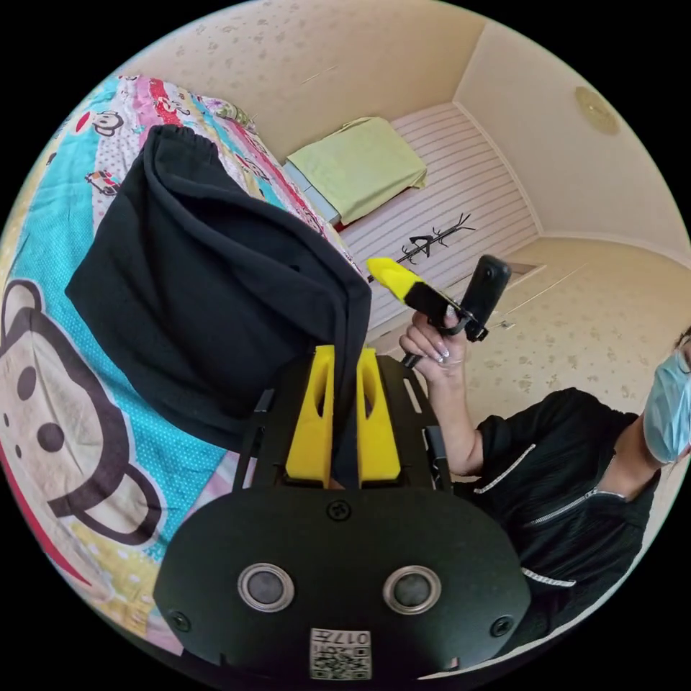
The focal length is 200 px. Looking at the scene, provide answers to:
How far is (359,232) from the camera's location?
2108 mm

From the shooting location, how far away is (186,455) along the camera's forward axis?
112 mm

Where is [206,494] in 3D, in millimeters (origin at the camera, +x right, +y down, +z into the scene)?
(-109, 108, 109)

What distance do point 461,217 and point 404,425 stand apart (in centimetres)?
264.1

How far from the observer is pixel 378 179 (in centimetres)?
150.1

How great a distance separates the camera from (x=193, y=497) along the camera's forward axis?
99mm

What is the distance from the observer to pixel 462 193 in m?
1.655

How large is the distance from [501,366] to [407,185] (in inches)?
75.45

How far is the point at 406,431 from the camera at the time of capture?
0.245 feet

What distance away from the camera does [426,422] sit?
0.078m

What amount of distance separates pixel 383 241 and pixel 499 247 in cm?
144.6

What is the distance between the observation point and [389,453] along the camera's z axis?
67mm

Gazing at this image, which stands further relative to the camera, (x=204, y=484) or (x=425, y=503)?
(x=204, y=484)

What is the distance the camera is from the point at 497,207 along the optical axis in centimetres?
161.5

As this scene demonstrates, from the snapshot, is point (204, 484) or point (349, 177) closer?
point (204, 484)

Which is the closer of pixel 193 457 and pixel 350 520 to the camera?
pixel 350 520

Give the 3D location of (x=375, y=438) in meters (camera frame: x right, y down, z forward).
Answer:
(0.010, 0.032, 0.072)

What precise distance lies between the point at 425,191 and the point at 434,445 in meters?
2.610

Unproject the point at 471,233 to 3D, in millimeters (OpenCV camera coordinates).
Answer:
(1415, -1377, 1849)

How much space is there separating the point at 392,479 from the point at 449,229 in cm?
246.2

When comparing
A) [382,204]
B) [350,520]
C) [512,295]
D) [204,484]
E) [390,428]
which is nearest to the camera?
[350,520]

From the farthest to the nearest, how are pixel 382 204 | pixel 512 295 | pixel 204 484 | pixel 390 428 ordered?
pixel 382 204 → pixel 512 295 → pixel 204 484 → pixel 390 428

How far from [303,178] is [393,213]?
1.038 meters
